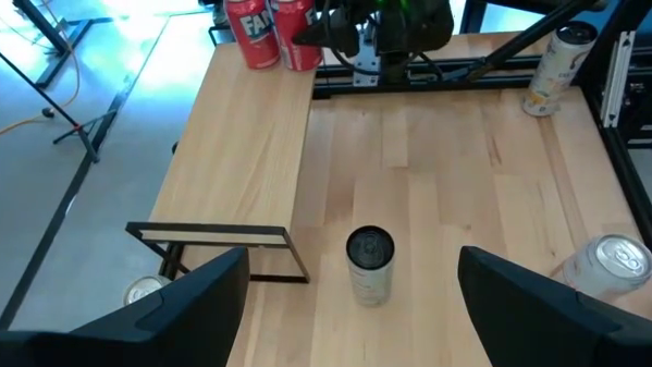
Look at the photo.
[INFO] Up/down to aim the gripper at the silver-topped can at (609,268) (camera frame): down
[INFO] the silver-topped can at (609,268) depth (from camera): 379 mm
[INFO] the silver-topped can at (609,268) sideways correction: right by 306 mm
